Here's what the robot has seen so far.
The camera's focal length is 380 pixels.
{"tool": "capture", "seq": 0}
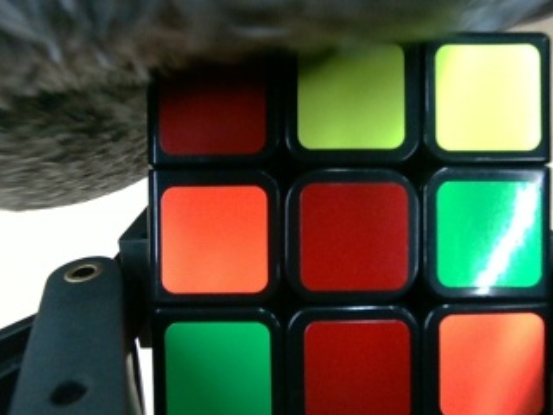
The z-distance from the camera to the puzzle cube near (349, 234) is 6.9 centimetres.
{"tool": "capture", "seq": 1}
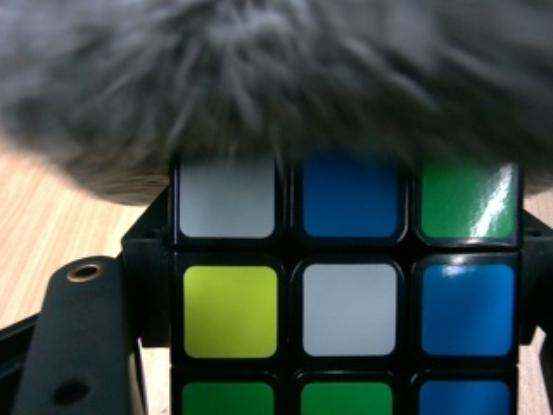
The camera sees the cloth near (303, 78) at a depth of 6.0 centimetres.
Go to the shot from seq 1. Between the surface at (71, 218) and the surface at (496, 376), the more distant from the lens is the surface at (71, 218).
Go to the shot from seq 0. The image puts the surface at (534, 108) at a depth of 6.8 centimetres.
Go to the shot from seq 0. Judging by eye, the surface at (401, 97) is 6.8 centimetres from the camera.
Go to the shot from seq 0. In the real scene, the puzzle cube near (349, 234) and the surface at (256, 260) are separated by 1.8 centimetres, point to point.
